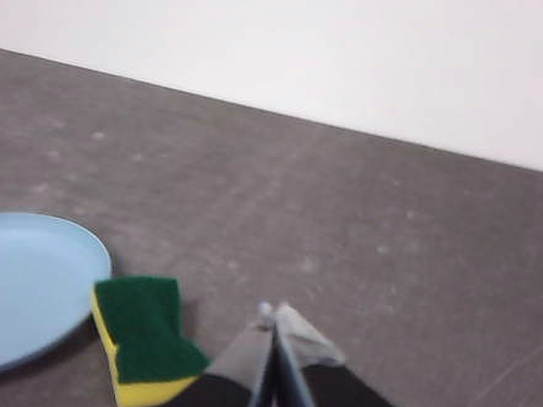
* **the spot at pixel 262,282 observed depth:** 51.9 cm
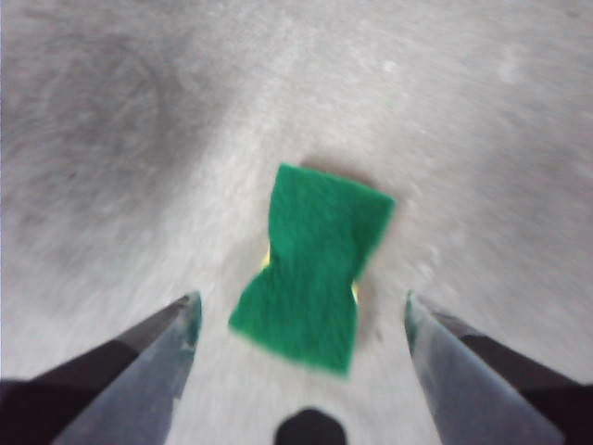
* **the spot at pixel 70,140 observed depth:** 26.4 cm
